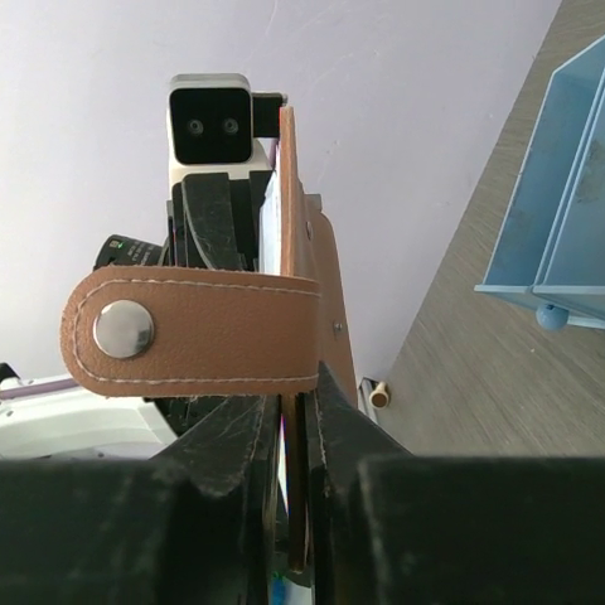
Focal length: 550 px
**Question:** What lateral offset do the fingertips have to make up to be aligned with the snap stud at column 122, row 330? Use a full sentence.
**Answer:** In the left-right direction, the snap stud at column 122, row 330 is displaced from the claw by 2.4 cm to the left.

